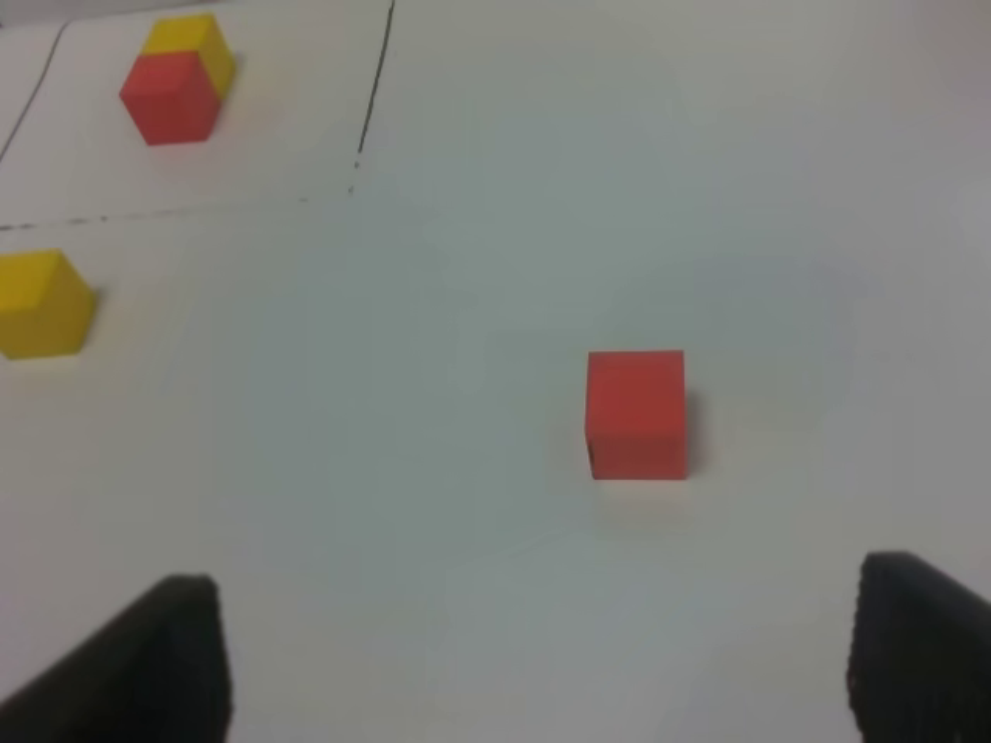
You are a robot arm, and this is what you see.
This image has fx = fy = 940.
- Suppose a gust pushed the yellow block at (47, 302) rightward in the camera's view. Would that bring it nearer to the red block at (635, 395) side to side?
A) yes B) no
- A
- Pushing the yellow block at (47, 302) away from the red block at (635, 395): right or left, camera view?
A) left B) right
- A
